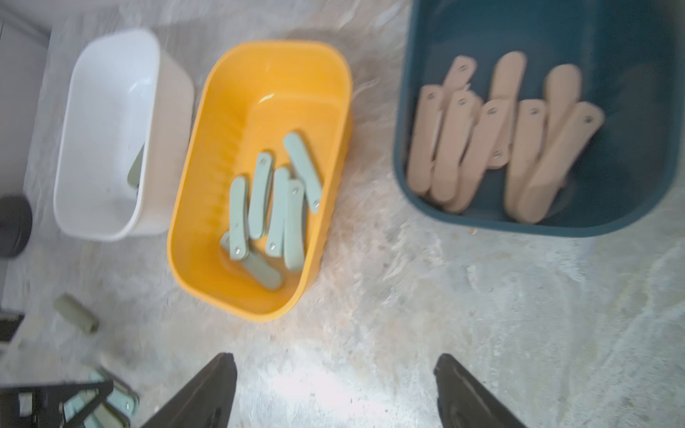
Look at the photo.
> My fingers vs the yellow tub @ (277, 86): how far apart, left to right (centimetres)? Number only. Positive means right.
-7.0
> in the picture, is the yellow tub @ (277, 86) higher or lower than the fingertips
higher
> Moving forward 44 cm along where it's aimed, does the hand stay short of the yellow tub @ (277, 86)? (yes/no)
no
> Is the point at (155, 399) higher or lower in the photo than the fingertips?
lower
